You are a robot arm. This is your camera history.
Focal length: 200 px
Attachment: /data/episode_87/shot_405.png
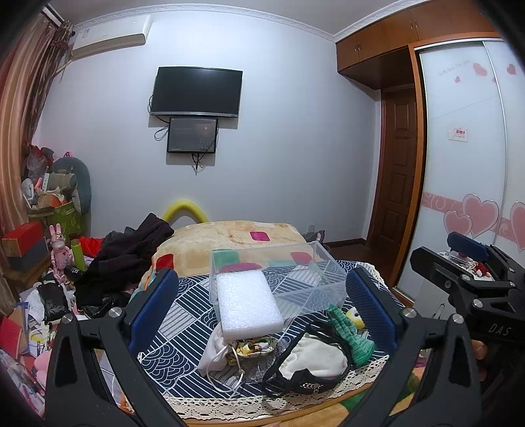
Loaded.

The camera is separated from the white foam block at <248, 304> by 0.26 meters.
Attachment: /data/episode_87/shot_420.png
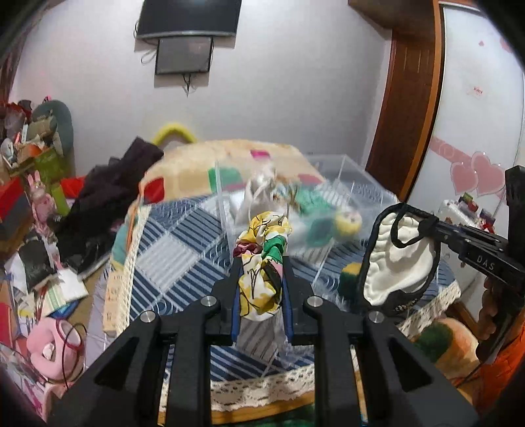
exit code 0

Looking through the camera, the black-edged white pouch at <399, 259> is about 0.19 meters away.
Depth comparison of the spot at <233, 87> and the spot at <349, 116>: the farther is the spot at <349, 116>.
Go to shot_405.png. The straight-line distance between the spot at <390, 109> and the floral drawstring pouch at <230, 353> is 2.67 meters.
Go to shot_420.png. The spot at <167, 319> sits 0.07 meters from the camera.
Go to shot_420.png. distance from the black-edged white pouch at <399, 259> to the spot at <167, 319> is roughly 0.23 meters
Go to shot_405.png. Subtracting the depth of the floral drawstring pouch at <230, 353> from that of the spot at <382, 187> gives 1.89 meters.
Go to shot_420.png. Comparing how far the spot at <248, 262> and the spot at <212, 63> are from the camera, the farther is the spot at <212, 63>.
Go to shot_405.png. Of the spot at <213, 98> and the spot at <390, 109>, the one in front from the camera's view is the spot at <213, 98>.
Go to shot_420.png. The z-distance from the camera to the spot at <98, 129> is 1.08 meters.
